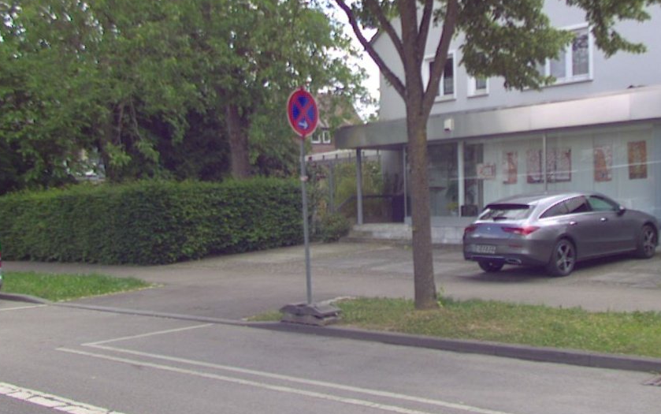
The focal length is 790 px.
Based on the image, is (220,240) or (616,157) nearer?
(616,157)

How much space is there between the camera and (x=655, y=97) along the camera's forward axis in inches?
638

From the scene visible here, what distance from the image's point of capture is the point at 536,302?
10987 mm

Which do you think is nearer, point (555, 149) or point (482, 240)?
point (482, 240)

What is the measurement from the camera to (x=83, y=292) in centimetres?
1494

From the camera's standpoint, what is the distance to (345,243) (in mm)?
23108

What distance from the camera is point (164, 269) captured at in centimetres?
1985

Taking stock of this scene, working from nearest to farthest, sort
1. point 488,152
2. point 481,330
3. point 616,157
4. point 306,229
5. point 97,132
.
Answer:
point 481,330
point 616,157
point 488,152
point 306,229
point 97,132

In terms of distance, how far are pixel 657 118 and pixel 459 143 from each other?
7449 mm

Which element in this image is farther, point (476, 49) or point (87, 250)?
point (87, 250)

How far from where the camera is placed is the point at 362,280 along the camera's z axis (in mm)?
14862

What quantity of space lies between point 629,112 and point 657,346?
1027 cm

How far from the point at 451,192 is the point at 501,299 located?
10458 mm

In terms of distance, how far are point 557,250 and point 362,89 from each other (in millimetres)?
16431

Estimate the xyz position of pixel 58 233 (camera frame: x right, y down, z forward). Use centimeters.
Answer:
(-815, 78, 2355)

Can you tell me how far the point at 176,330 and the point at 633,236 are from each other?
927 cm

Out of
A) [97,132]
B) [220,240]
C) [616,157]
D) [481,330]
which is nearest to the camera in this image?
[481,330]

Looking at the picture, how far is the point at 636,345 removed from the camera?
25.0ft

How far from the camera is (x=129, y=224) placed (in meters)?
21.3

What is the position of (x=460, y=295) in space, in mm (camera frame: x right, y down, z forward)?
(2033, 1333, 12228)

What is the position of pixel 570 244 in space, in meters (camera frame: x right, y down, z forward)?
(4.28, 0.64, 13.98)

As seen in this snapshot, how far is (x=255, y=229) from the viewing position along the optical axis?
22517mm

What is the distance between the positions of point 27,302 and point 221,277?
406 cm
